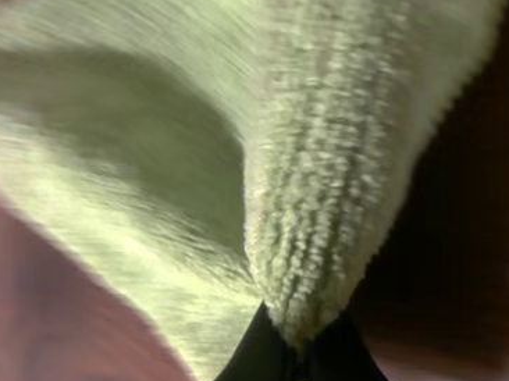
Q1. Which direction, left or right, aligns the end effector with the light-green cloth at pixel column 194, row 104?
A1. My answer: left.

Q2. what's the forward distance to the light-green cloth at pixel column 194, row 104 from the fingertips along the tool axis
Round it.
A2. About 8 cm along the axis.

